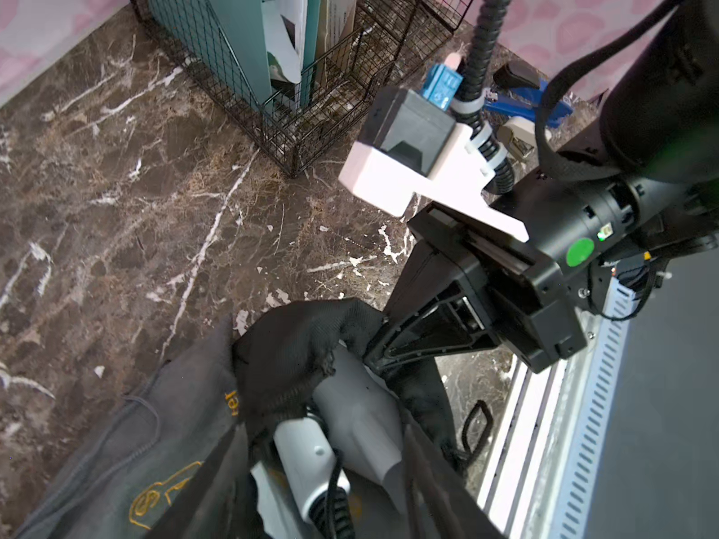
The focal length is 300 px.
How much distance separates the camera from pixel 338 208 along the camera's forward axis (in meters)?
0.402

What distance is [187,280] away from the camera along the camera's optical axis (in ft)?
1.062

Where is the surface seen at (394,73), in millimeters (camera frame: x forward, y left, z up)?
(494, -53, 295)

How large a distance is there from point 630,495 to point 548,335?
414 millimetres

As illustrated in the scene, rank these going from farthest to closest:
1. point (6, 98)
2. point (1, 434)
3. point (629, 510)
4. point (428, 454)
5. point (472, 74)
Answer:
point (629, 510), point (6, 98), point (1, 434), point (472, 74), point (428, 454)

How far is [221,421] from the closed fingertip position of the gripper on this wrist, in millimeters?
201

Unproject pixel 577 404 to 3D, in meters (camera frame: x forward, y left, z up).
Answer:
(0.424, -0.275, -0.162)

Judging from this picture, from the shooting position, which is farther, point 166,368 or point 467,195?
point 166,368

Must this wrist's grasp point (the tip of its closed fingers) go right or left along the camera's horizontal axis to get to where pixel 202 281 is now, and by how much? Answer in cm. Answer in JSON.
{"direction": "left", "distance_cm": 16.9}

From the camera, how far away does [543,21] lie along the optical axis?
0.587 meters

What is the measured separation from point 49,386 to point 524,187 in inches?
17.05

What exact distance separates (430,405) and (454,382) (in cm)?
19.8

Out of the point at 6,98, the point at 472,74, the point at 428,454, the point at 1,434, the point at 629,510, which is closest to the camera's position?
the point at 428,454

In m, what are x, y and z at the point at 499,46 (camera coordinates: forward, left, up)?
(0.582, -0.249, 0.379)

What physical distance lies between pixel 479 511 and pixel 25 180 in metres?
0.488

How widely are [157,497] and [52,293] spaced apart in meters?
0.231

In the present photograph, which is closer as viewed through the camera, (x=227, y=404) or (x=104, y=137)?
(x=227, y=404)

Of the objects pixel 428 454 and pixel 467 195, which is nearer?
pixel 428 454

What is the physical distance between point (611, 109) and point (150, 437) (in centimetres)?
33.1

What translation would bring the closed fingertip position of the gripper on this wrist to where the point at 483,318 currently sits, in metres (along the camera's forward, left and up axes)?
(0.085, -0.080, 0.024)

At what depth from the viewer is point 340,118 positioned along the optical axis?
1.439 feet

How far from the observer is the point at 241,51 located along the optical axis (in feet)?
0.957

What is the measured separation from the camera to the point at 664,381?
0.472 metres

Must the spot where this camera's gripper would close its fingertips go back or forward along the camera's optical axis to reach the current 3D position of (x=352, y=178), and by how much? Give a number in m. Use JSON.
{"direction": "forward", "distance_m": 0.043}

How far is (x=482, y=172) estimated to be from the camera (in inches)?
6.30

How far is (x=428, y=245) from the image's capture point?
0.192m

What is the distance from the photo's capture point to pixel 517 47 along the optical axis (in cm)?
63.2
